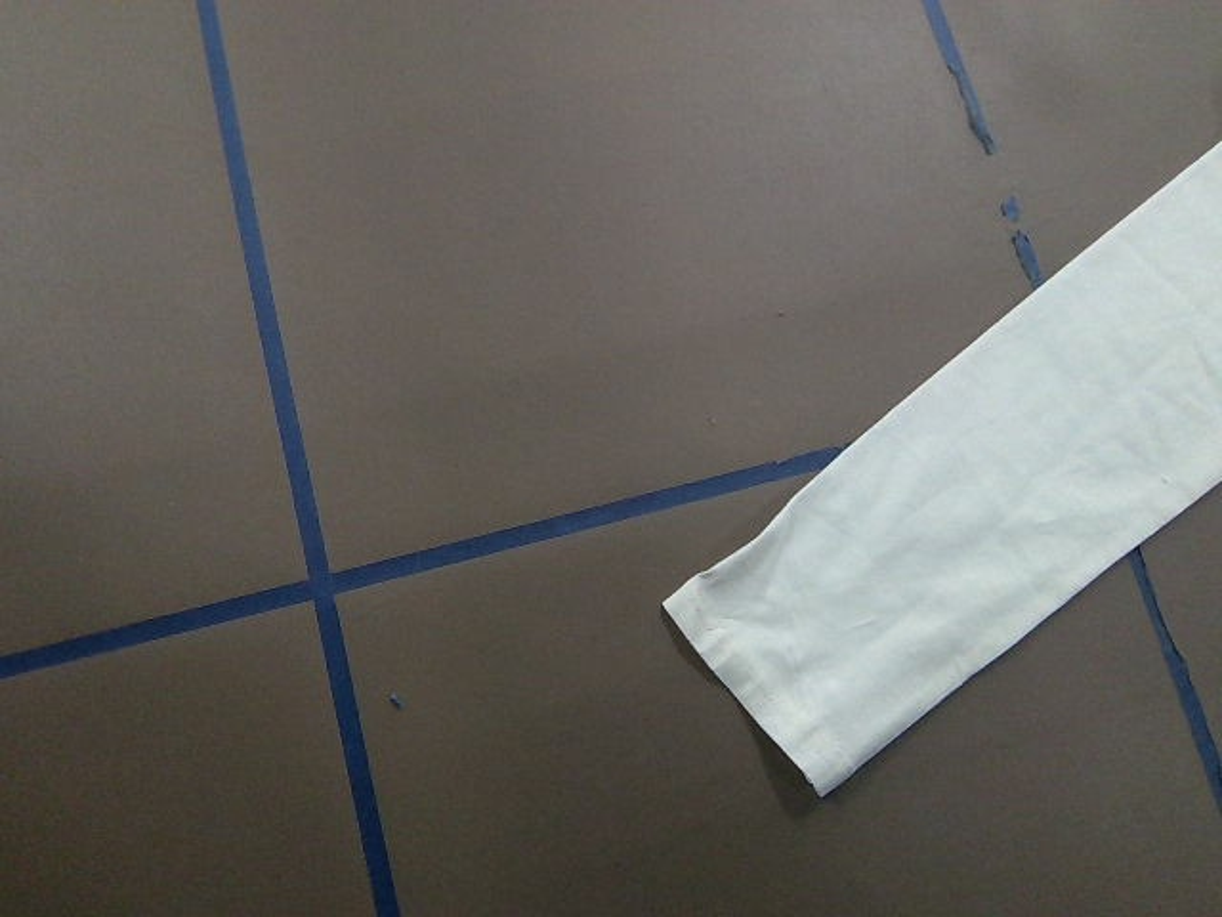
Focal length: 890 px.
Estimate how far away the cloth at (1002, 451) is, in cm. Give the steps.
Real size ≈ 12.9 cm
Endpoints: (938, 373), (1100, 571)
Size in the image = √((1100 - 938)² + (571 - 373)²) = 256 px
Distance from the camera = focal length · real size / size in the image = 890 · 12.9 / 256 = 44.8 cm
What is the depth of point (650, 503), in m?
0.442
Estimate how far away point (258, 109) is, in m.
0.469
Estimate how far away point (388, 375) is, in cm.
44.5
